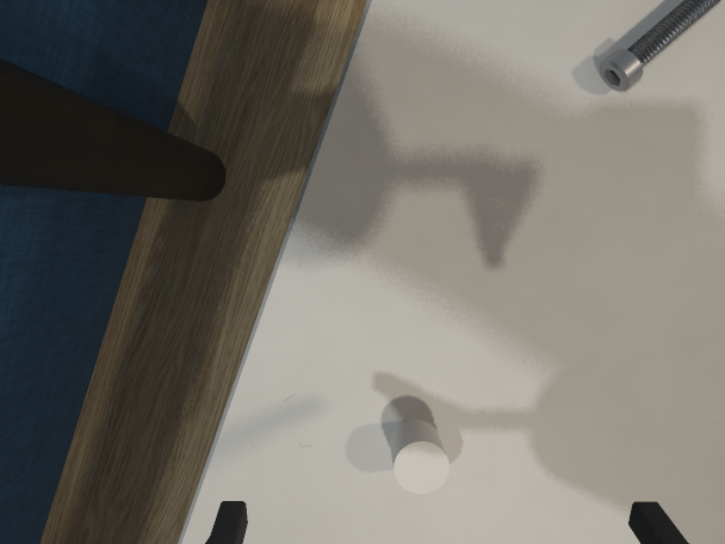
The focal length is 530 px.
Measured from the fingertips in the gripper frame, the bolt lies 9.6 cm right, 12.3 cm up and 12.2 cm forward.
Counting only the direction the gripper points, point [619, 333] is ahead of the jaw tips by 10.9 cm.
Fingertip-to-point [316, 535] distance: 13.6 cm.
